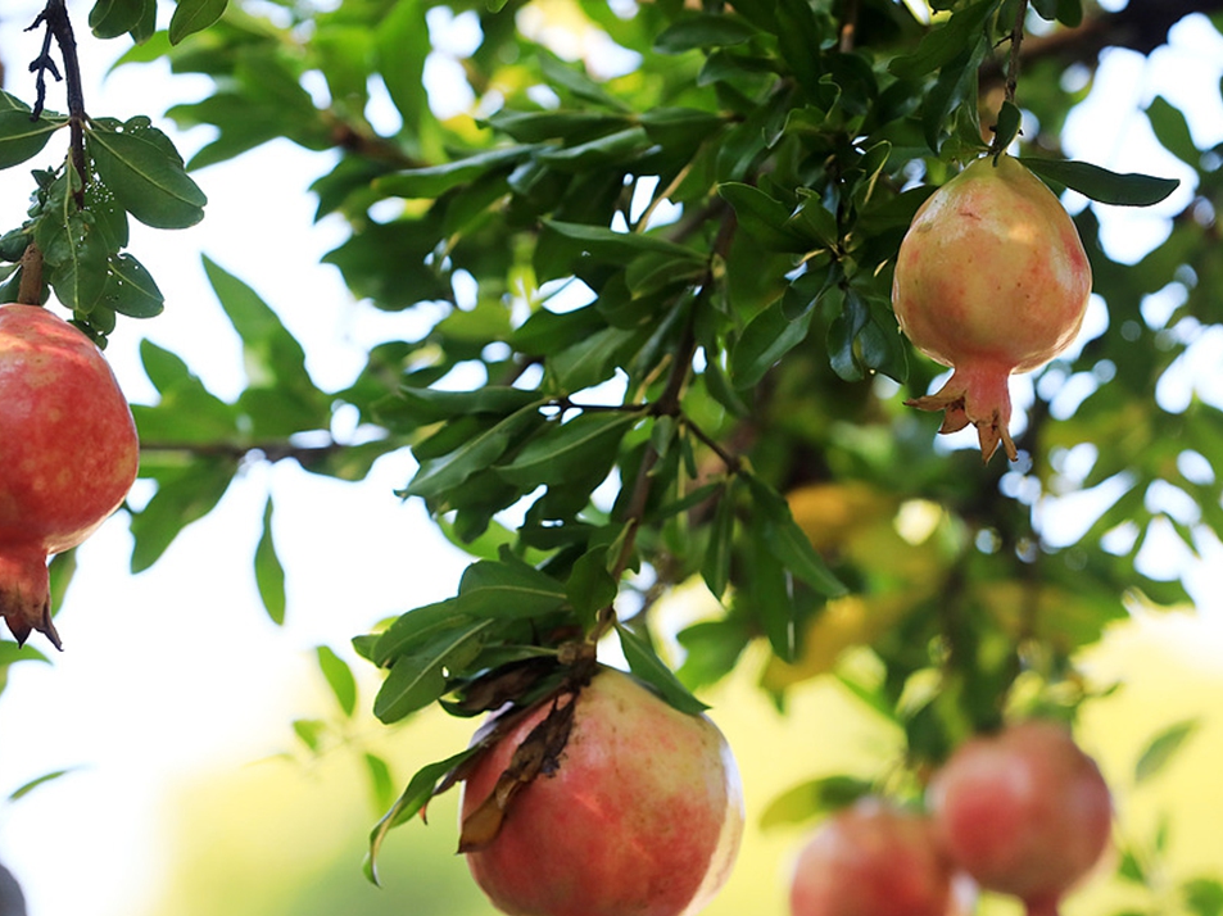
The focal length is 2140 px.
How far into the scene is the pomegranate fruit seen at (990, 290), counting from the camera?
Estimated at 71.3 centimetres.

Give me a length estimate for the pomegranate fruit seen at (990, 290).
It's 10.3 centimetres long.

Is the breadth of the pomegranate fruit seen at (990, 290) smaller than 14 centimetres? Answer yes or no.
yes

